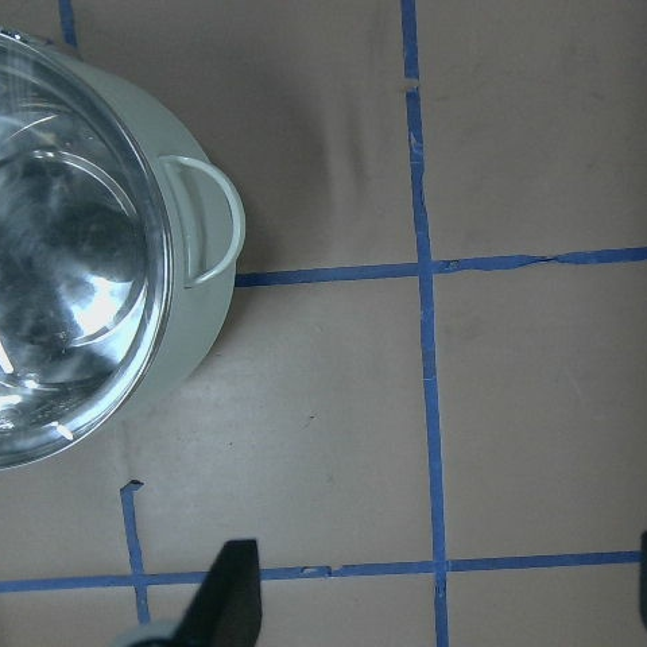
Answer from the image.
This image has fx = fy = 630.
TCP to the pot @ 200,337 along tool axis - 24.8 cm
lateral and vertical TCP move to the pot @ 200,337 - left by 14.1 cm, up by 2.1 cm
